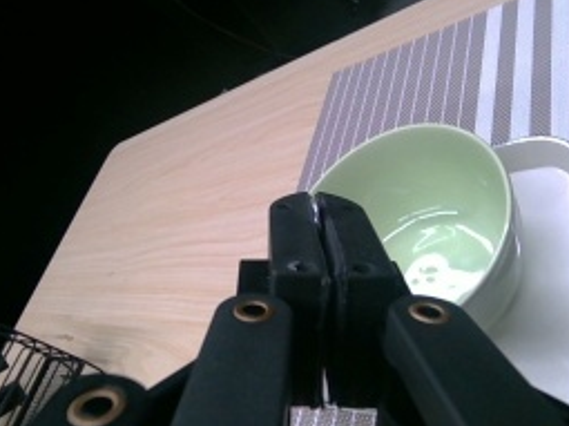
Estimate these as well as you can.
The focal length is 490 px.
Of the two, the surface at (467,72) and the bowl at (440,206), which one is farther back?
The surface at (467,72)

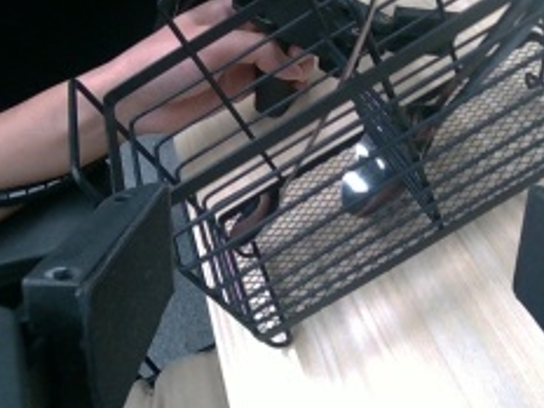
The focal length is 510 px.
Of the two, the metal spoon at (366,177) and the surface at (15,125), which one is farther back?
The surface at (15,125)

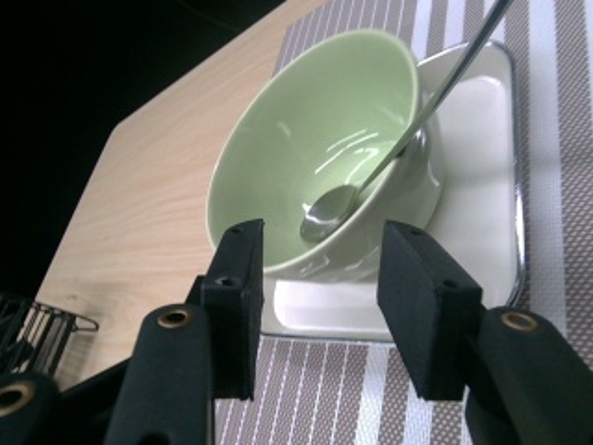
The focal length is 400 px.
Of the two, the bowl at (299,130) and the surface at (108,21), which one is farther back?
The surface at (108,21)

